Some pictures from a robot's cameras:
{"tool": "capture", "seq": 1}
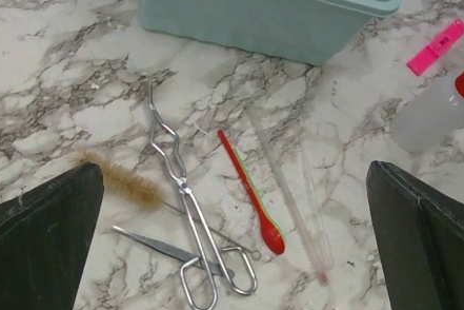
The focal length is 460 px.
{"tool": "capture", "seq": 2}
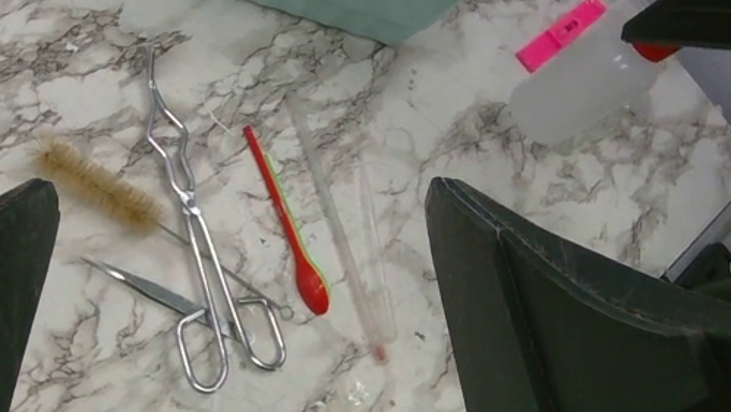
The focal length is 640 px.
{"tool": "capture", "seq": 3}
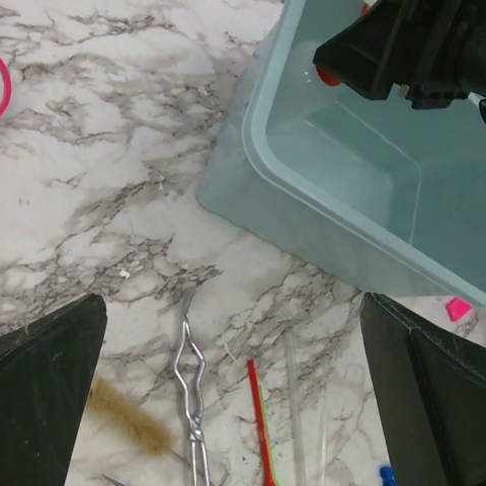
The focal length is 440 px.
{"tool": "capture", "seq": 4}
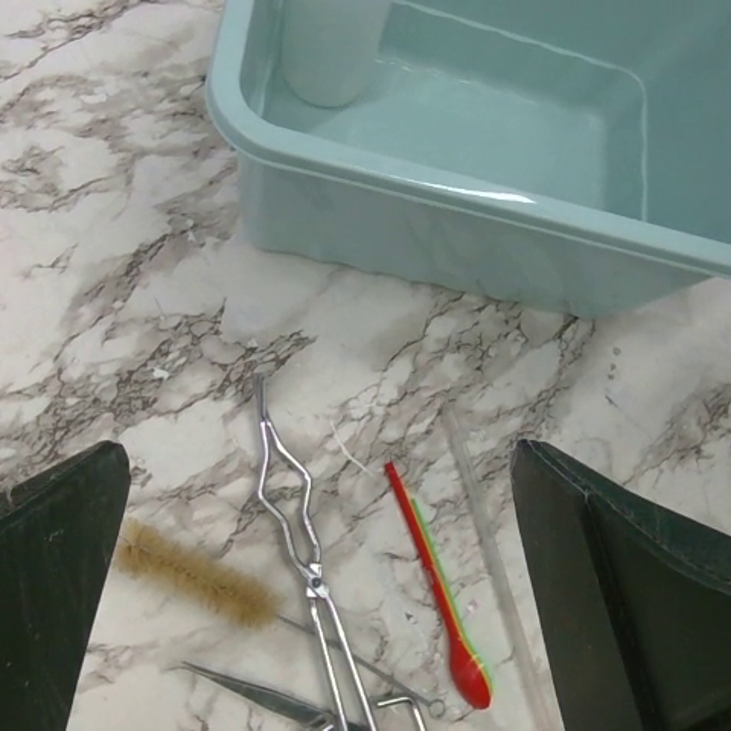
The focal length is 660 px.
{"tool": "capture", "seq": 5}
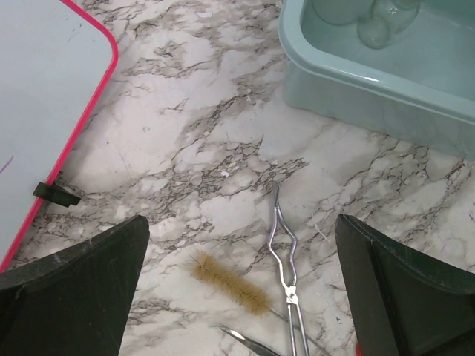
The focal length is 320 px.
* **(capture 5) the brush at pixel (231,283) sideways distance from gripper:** Left: 0.8 in
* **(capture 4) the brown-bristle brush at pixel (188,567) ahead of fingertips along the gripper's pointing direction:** 2.4 in
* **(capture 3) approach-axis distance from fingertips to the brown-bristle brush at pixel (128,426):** 1.3 in
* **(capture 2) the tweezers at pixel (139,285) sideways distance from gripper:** Left: 3.0 in
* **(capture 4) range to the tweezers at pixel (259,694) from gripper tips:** 9.7 in
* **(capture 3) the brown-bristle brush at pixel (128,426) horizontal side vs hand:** Left
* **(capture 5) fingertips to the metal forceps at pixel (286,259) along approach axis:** 2.9 in
